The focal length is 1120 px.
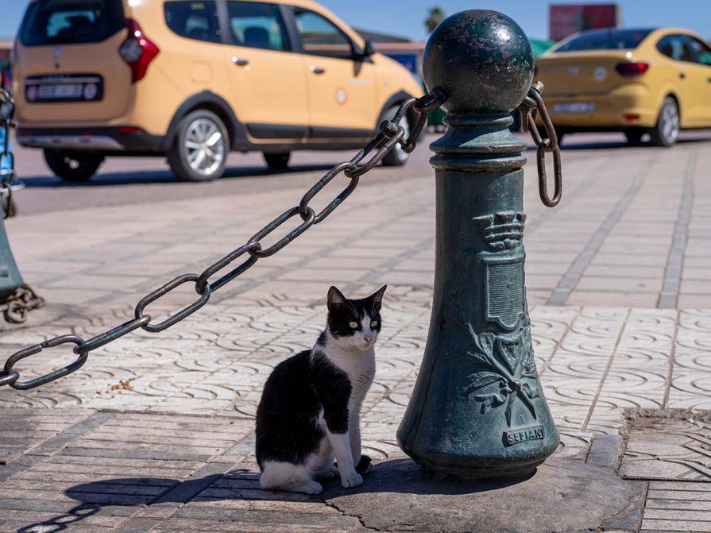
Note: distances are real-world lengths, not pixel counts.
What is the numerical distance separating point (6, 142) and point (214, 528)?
352 cm

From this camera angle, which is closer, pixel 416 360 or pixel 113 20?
pixel 416 360

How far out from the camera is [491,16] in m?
3.18

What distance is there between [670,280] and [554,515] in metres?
4.03

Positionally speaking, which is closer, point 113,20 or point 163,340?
point 163,340

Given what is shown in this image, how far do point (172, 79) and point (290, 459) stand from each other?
9.66m

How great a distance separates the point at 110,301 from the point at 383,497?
3.47m

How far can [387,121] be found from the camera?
3.08 meters

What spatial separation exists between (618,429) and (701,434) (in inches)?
11.0

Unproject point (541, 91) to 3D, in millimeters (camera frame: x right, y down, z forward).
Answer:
(587, -552, 3547)

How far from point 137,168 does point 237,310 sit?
34.8 ft

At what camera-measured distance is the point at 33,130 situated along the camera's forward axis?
12754mm

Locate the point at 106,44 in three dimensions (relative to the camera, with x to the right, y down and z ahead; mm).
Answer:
(-2703, -2409, 12187)

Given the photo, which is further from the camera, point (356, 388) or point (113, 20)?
point (113, 20)

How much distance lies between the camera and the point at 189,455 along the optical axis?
3.77 m

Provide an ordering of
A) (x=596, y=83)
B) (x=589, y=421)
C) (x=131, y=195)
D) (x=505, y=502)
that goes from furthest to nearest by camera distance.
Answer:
(x=596, y=83)
(x=131, y=195)
(x=589, y=421)
(x=505, y=502)

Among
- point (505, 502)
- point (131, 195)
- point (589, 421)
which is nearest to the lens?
point (505, 502)

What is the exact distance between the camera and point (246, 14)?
13.7 metres

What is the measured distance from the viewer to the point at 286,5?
46.3 ft

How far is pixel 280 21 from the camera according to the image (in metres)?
14.0

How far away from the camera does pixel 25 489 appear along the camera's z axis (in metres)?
3.46

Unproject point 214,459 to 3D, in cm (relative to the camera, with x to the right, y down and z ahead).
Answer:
(-47, 64, 373)

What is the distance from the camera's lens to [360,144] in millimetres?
15438
